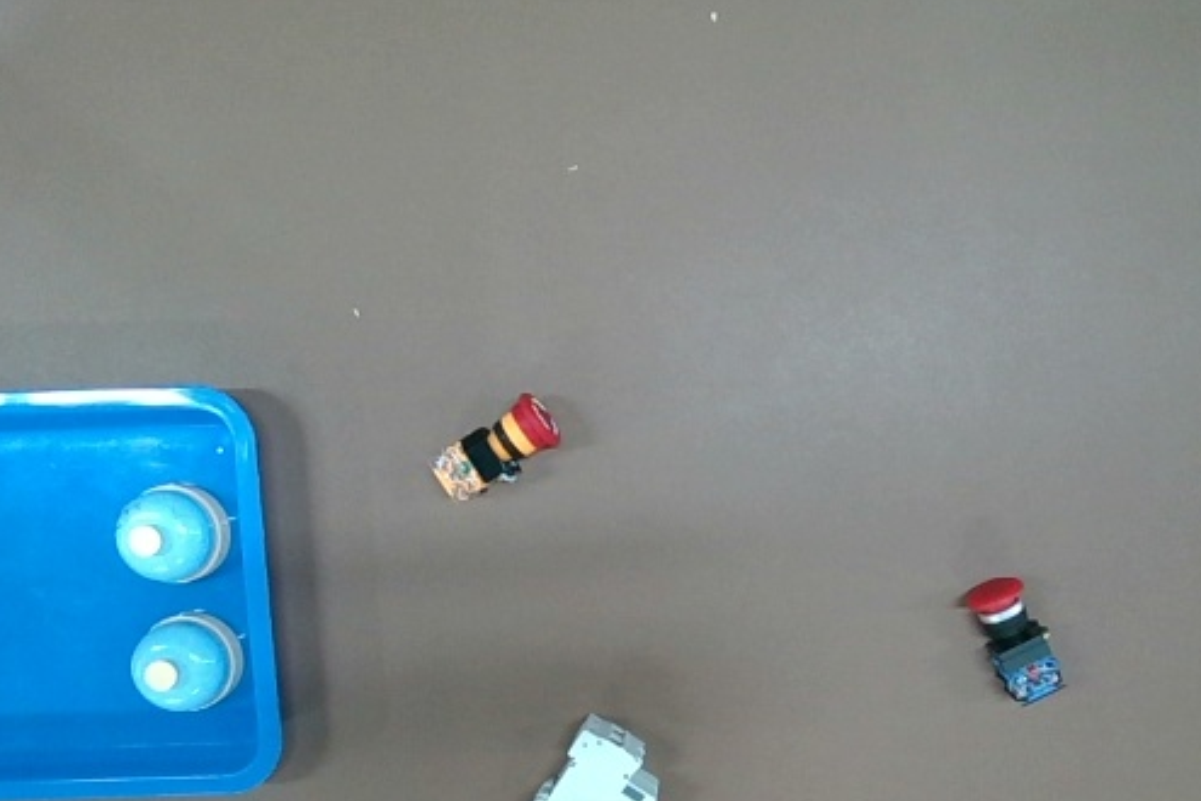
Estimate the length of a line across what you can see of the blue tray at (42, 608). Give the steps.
Real span ≈ 25.9 cm
Opposite edges: (98, 392), (110, 795)
Apparent span = √((110 - 98)² + (795 - 392)²) = 403 px
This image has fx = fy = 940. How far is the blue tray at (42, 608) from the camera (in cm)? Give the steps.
Depth = focal length · real span / apparent span = 940 · 25.9 / 403 = 60.4 cm
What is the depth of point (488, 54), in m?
0.58
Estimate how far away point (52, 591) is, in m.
0.62
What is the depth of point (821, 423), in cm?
60.8
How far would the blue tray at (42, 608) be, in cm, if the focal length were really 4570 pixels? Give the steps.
Depth = focal length · real span / apparent span = 4570 · 25.9 / 403 = 293.7 cm
